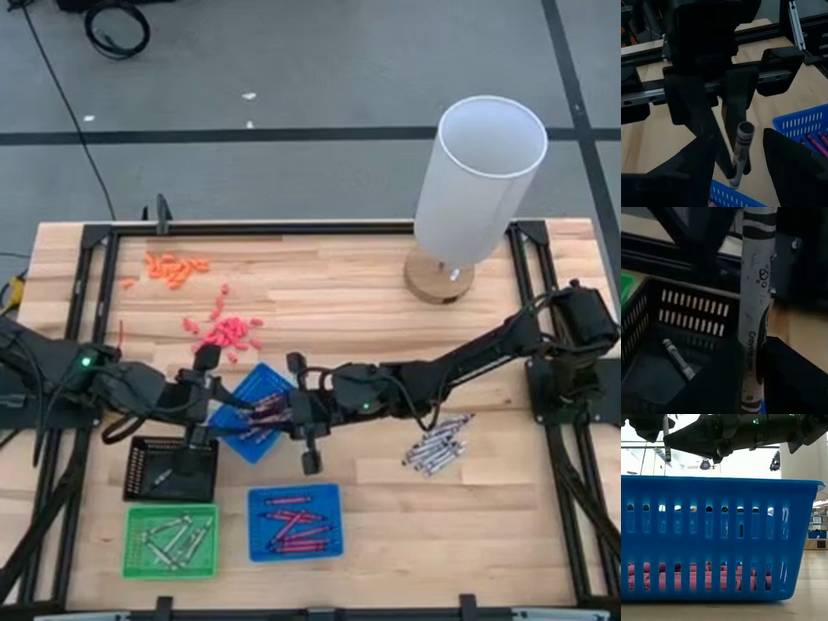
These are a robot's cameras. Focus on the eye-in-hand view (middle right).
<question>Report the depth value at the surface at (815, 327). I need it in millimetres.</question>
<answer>436 millimetres.</answer>
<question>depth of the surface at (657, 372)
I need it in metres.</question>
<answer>0.33 metres.</answer>
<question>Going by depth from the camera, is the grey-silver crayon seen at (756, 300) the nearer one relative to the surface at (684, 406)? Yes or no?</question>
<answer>No.</answer>
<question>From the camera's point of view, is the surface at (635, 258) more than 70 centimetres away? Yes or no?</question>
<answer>No.</answer>
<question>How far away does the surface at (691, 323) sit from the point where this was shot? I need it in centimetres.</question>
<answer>38 centimetres.</answer>
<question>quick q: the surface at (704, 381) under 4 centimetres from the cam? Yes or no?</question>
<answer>No.</answer>
